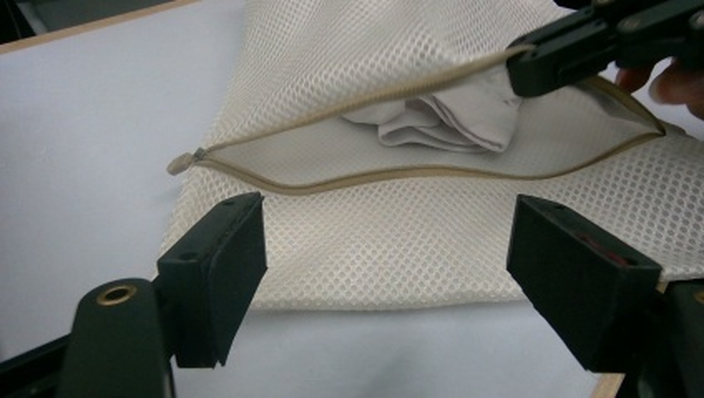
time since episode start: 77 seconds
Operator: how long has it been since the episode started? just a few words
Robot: 77 seconds
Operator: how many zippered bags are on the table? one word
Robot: one
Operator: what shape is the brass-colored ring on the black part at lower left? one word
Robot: round
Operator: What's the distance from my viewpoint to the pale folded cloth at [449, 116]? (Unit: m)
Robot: 0.208 metres.
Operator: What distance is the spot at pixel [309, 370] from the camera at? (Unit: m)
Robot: 0.146 metres.
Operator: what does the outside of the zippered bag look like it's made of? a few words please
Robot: off-white mesh fabric
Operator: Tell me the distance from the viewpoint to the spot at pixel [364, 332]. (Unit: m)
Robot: 0.157 metres.
